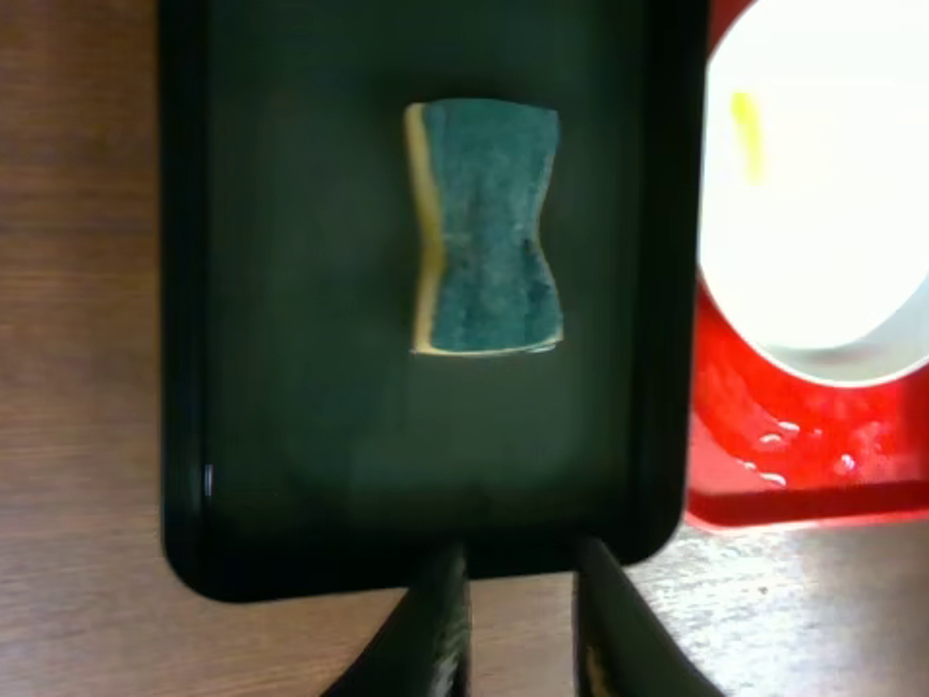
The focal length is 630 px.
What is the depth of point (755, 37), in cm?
27.4
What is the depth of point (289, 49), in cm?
22.8
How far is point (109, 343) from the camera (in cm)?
22.3
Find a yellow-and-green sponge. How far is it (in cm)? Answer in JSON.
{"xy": [482, 229], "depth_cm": 22.7}
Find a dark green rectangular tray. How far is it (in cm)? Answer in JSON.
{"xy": [215, 291], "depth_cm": 22.7}
